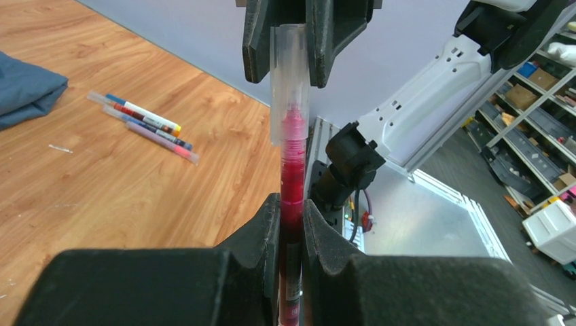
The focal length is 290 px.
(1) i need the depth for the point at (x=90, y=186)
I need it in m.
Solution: 0.350 meters
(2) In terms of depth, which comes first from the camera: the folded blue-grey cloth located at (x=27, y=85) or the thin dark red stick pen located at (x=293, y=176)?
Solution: The thin dark red stick pen
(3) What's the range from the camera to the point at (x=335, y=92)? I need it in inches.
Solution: 30.0 inches
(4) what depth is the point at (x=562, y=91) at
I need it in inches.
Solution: 153.1 inches
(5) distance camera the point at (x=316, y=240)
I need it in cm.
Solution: 8.8 centimeters
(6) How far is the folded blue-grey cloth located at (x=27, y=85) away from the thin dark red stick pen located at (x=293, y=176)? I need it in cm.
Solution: 41.2 centimeters
